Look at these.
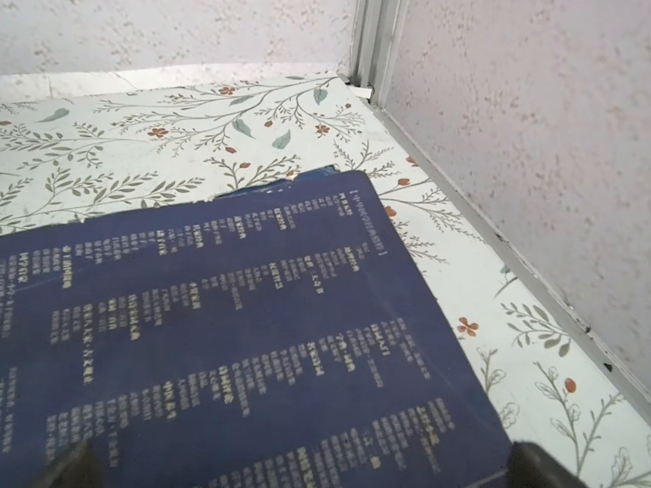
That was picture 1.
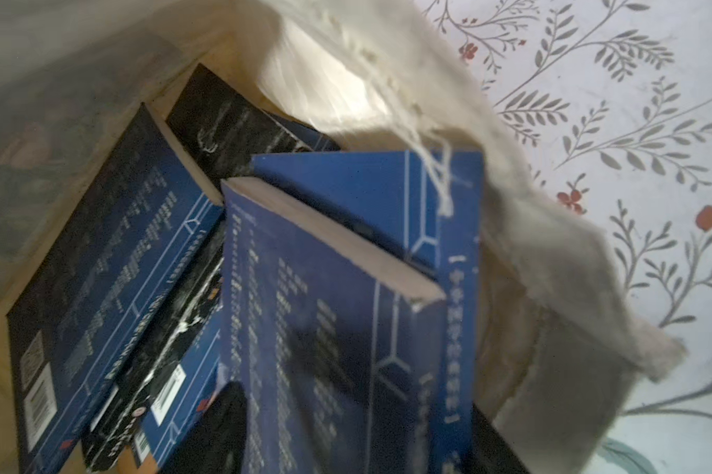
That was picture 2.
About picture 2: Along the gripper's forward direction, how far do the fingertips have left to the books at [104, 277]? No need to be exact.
Around 4 inches

